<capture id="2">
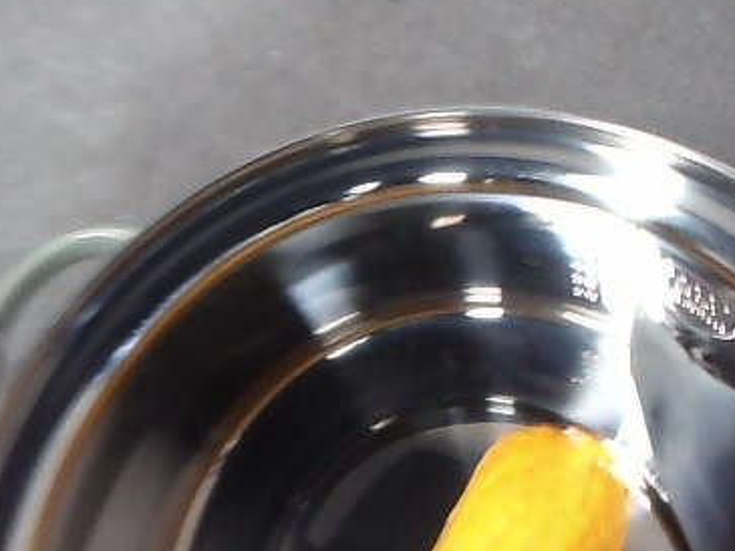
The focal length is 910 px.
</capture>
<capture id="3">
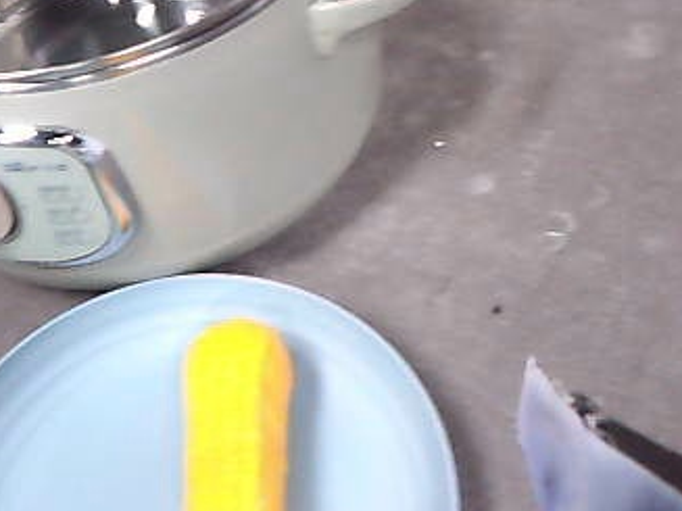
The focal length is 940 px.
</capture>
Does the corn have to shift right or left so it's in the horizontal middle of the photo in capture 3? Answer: Right
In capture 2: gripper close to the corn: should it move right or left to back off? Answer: Left
